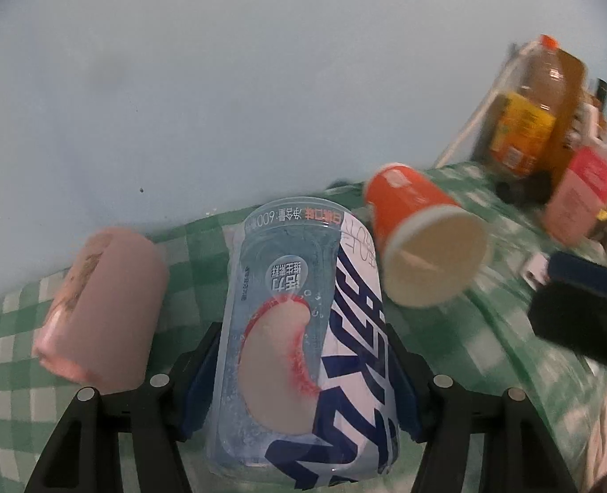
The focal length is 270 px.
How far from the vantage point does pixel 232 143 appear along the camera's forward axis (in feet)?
0.73

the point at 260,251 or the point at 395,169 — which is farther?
the point at 395,169

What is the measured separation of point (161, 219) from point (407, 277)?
226mm

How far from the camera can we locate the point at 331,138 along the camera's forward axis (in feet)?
0.86

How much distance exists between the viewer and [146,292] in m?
0.14

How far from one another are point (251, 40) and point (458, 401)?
240 mm

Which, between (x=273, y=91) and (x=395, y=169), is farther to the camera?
(x=395, y=169)

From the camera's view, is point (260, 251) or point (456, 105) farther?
point (456, 105)

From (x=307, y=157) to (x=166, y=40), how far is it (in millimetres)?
176

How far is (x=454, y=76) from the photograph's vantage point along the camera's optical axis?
0.831 ft

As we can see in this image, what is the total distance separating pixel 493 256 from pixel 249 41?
0.994 ft

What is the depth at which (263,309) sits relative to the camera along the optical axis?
0.09 meters

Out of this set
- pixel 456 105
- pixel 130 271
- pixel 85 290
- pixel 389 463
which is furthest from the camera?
pixel 456 105

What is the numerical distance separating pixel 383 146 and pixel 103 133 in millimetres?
287

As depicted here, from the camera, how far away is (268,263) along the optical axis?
0.10 metres

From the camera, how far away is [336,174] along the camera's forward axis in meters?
0.30

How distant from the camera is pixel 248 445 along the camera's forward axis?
59 millimetres

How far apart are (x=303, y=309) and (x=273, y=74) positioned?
0.19 m

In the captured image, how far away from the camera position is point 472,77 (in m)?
0.26

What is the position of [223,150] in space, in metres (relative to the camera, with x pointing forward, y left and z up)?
(0.223, 0.070, 0.085)

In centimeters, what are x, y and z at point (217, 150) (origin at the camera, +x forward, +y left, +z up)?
(21.9, 7.5, 8.5)

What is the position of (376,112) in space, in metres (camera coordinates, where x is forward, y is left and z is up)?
(0.257, -0.077, 0.142)

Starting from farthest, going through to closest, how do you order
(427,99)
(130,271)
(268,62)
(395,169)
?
(427,99) → (395,169) → (268,62) → (130,271)
